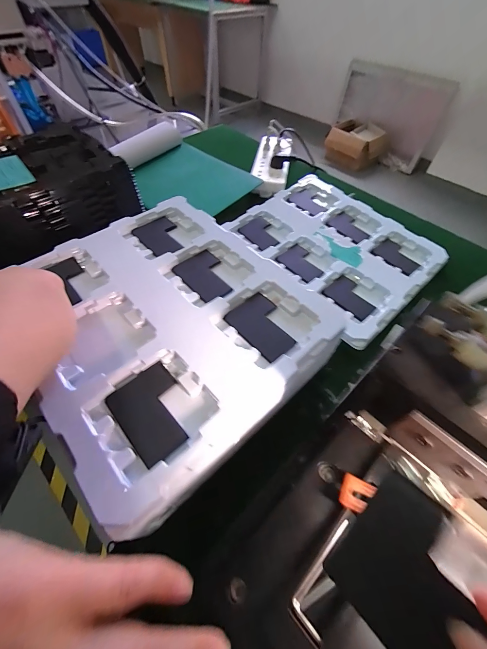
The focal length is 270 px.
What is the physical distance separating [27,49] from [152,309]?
29.79 inches

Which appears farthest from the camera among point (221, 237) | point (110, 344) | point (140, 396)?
point (221, 237)

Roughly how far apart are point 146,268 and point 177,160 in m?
0.435

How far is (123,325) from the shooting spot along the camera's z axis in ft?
0.962

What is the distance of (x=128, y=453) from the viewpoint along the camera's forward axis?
21.9 centimetres

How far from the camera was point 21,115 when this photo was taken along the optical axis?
0.739 m

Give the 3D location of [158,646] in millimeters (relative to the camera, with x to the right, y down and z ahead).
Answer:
(-34, 131, 111)

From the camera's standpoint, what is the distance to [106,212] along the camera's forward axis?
415mm

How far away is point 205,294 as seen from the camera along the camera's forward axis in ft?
1.060

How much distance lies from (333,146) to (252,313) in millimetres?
2644

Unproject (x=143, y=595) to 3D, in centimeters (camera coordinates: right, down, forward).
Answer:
(-4.2, 11.4, 11.6)

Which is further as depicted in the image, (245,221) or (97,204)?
(245,221)

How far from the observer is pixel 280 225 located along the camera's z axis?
1.704 feet

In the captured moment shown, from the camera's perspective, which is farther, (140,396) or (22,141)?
(22,141)

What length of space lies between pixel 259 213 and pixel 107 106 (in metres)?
0.997

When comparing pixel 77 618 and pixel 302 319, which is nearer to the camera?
pixel 77 618

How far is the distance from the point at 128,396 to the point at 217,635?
17.1cm

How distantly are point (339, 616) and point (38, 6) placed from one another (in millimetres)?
1132

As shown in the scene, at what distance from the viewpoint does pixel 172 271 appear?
1.122 feet

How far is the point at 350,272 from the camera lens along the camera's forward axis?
0.453m

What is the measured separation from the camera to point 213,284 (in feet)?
1.090

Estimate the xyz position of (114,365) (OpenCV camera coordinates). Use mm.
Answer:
(-122, 38, 259)

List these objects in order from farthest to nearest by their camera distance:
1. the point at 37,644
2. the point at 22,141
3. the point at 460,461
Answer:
the point at 22,141, the point at 460,461, the point at 37,644
